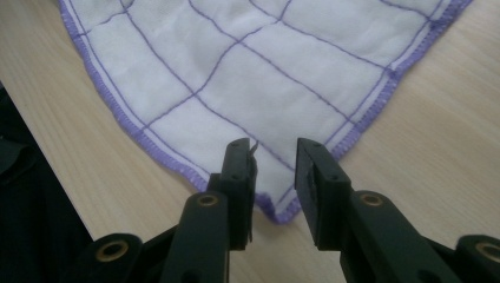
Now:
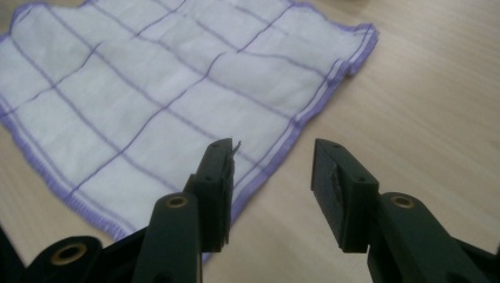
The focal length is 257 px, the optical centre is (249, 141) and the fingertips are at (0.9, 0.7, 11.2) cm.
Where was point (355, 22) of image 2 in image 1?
out of view
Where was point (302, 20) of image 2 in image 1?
out of view
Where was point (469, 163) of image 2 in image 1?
out of view
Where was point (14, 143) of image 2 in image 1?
[85, 69]
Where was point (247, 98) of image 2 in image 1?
[331, 45]
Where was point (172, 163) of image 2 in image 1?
[253, 109]
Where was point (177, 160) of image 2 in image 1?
[259, 106]
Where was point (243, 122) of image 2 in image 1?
[330, 70]
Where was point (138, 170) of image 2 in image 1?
[214, 114]
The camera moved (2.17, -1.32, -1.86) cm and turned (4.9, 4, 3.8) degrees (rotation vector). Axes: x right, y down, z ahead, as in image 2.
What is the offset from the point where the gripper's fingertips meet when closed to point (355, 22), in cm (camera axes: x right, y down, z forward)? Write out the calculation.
In image 1: out of view, so can't triangulate
Depth: about 24.0 cm
Right of the camera = (x - centre x) * depth / focal length = (355 - 249) * 24.0 / 257 = 9.9 cm
Down from the camera = (y - centre y) * depth / focal length = (22 - 141) * 24.0 / 257 = -11.1 cm
From the fingertips = (right, down, depth) - fingertips = (9.9, -11.1, 24.0) - (0.9, 0.7, 11.2) = (9.0, -11.8, 12.8) cm
Between the fingers? no
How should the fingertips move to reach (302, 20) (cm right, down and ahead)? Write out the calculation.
In image 1: out of view, so can't triangulate
Depth: about 24.3 cm
Right of the camera = (x - centre x) * depth / focal length = (302 - 249) * 24.3 / 257 = 5.0 cm
Down from the camera = (y - centre y) * depth / focal length = (20 - 141) * 24.3 / 257 = -11.4 cm
From the fingertips = (right, down, depth) - fingertips = (5.0, -11.4, 24.3) - (0.9, 0.7, 11.2) = (4.1, -12.1, 13.1) cm
Between the fingers? no
